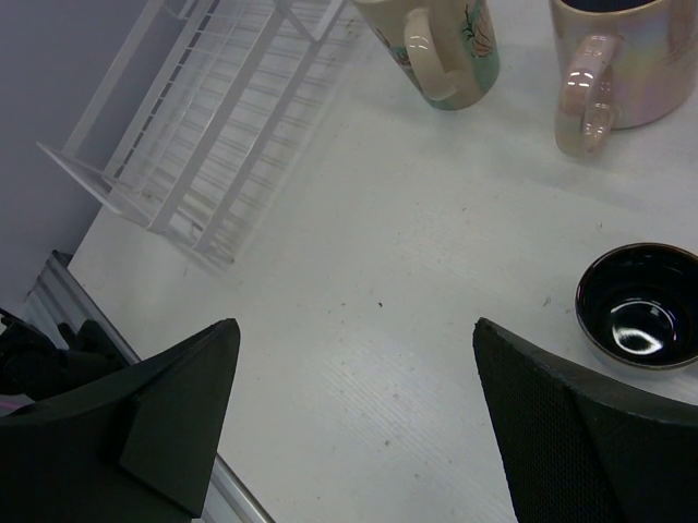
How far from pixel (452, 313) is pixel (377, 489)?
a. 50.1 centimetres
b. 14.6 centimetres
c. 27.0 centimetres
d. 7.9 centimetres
b.
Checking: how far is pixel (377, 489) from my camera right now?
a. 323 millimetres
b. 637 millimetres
a.
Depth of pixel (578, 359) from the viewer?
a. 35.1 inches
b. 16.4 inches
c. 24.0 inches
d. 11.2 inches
d.
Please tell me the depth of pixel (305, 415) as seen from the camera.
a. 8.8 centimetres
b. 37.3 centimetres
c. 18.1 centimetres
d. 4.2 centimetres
b.
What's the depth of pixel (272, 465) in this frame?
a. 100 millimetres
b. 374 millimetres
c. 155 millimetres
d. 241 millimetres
b.
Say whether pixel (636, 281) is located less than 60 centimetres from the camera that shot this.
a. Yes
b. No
a.
